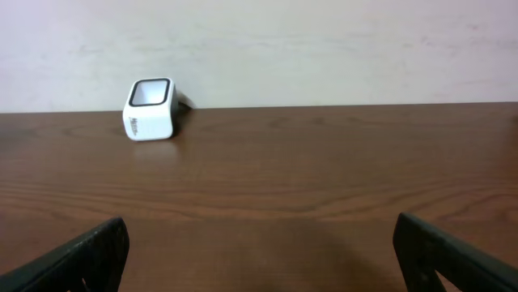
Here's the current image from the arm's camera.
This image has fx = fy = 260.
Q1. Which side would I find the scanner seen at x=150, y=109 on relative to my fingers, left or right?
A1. Left

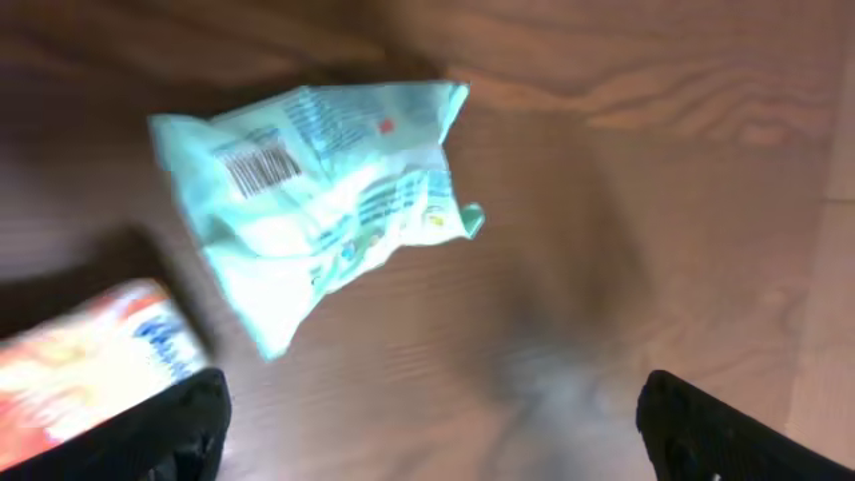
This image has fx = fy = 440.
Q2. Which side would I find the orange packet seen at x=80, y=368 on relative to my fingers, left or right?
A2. Left

